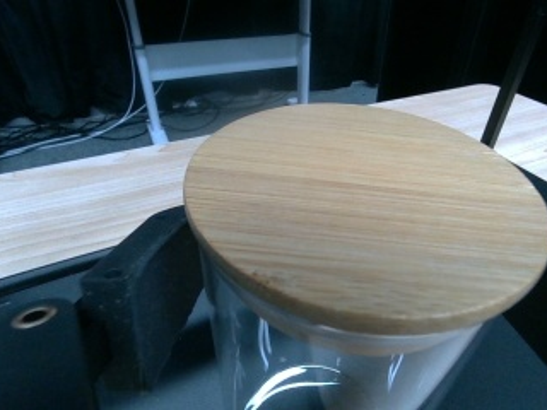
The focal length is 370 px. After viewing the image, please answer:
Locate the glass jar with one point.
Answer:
(282, 376)

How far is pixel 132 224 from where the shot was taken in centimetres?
27.6

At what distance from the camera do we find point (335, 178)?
67 mm

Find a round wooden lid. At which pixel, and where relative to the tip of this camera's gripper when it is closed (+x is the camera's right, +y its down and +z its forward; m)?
(368, 212), offset (-0.003, -0.006, -0.053)

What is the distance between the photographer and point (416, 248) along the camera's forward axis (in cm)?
5.3

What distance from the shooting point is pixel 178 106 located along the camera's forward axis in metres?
2.08

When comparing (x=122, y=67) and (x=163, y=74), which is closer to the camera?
(x=163, y=74)

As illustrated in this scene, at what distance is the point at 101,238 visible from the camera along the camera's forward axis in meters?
0.26

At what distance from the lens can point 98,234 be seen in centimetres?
26.8

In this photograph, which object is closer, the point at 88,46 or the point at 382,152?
the point at 382,152

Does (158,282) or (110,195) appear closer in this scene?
(158,282)

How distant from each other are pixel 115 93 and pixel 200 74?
496 mm

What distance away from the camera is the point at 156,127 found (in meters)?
1.71

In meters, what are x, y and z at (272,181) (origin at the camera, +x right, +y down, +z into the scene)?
(0.000, -0.004, 0.066)

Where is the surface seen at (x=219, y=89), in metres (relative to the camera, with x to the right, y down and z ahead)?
(-0.300, -0.654, 2.132)

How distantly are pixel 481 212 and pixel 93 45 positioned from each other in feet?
6.63

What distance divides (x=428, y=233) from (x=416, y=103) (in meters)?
0.46

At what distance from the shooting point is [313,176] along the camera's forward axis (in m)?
0.07

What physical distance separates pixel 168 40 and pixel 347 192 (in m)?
1.95
